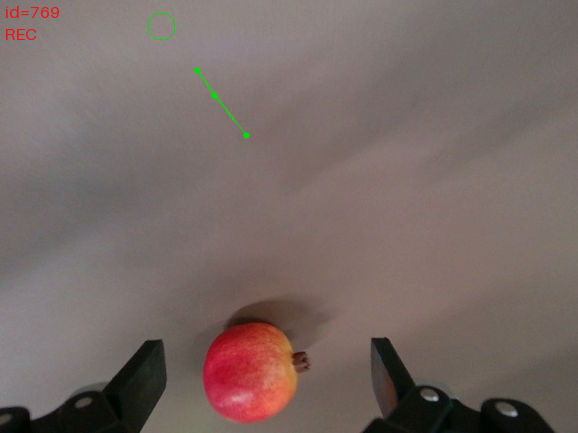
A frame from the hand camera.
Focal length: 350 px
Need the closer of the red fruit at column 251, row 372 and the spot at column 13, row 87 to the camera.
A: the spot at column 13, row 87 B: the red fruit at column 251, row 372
A
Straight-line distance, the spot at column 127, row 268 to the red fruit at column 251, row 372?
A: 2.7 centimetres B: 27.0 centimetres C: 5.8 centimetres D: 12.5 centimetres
D
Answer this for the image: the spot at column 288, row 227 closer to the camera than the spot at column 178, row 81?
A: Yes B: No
B
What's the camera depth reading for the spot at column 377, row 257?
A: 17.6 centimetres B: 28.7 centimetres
B
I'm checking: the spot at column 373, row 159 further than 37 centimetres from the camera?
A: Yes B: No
B
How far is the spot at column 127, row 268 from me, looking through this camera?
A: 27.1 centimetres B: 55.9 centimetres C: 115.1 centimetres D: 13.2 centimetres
A
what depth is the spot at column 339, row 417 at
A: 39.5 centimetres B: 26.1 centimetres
A
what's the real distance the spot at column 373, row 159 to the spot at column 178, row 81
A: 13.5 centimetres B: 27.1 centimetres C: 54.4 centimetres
A
